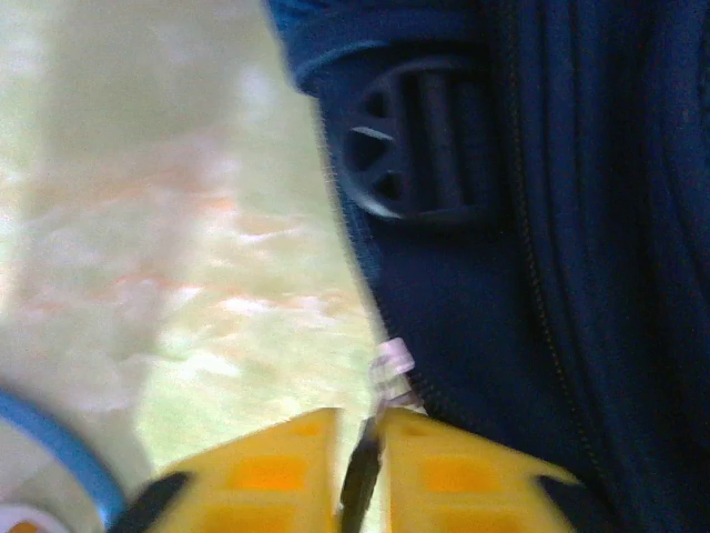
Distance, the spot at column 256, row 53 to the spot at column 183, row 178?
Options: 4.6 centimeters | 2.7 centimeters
4.6 centimeters
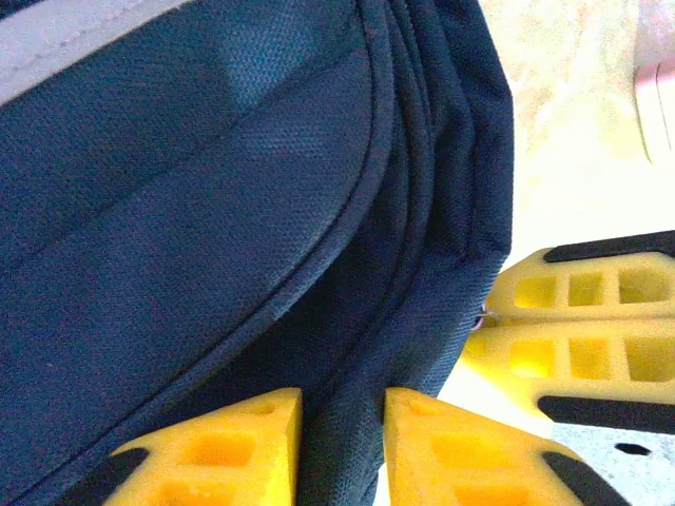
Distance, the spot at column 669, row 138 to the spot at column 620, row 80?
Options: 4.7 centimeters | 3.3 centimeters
4.7 centimeters
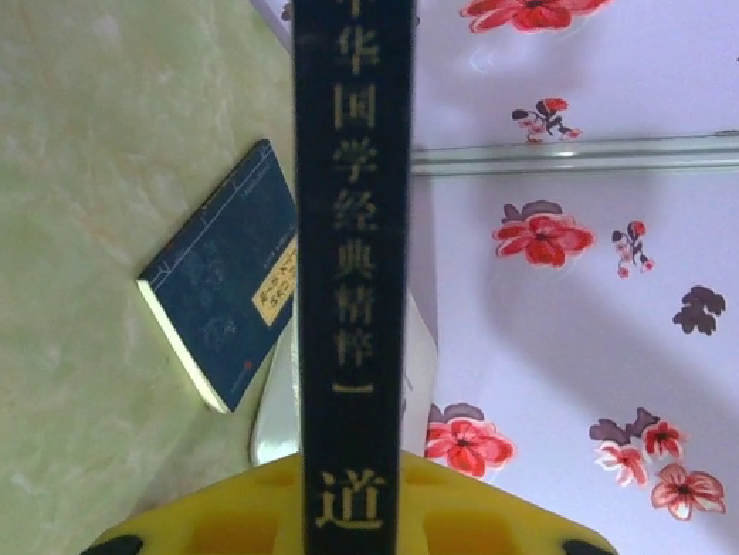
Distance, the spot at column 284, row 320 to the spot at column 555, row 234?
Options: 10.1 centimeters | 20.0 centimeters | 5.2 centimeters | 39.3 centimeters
39.3 centimeters
